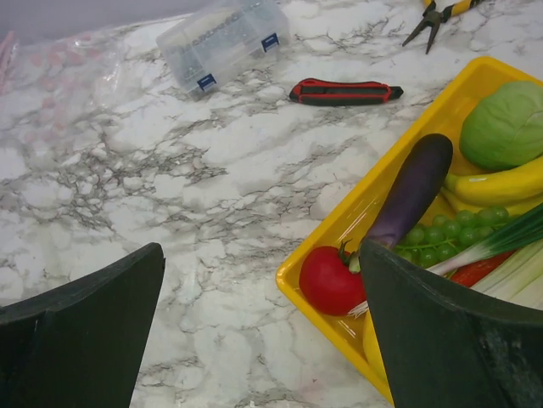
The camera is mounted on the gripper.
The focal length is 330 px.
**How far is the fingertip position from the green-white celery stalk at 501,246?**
approx. 29.3 cm

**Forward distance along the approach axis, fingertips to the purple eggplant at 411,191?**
approx. 16.4 cm

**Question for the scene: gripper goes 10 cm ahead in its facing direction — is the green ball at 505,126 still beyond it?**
yep

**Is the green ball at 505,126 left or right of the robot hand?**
right

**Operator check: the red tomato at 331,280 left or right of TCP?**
right

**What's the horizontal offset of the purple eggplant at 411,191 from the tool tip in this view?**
right: 15.9 cm

